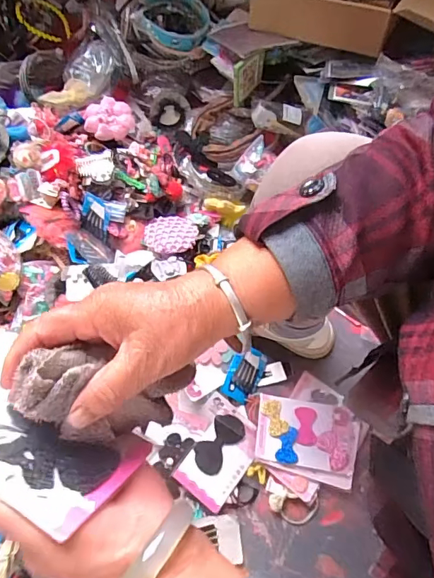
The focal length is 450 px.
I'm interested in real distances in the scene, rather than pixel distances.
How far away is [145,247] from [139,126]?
31.2 centimetres

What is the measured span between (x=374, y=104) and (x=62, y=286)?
0.65 m

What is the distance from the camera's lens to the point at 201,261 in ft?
2.61

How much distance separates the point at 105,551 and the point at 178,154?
82.0 cm

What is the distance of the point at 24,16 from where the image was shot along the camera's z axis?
1014 mm

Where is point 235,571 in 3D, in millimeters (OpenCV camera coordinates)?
(9, 157, 269)

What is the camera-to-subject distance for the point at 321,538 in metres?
0.71

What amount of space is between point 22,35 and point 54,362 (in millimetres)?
1105

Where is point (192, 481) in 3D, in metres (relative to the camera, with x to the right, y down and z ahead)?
(-0.039, 0.284, 0.700)

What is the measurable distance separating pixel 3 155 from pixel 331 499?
31.89 inches

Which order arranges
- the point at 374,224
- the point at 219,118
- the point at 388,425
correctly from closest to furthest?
1. the point at 374,224
2. the point at 388,425
3. the point at 219,118

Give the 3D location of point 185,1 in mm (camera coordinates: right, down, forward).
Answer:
(-69, -630, 922)

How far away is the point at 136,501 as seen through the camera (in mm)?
268

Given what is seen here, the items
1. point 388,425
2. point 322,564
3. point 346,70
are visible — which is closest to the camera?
point 388,425

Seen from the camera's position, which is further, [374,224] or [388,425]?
[388,425]

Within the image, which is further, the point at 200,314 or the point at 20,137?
the point at 20,137

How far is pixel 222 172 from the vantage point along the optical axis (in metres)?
0.91

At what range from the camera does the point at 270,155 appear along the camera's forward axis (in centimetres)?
87.8

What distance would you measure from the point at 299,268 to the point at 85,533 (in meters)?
0.19

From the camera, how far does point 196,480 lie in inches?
27.59

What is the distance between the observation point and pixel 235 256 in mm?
287

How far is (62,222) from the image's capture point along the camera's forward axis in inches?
31.67

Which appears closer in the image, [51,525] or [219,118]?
[51,525]
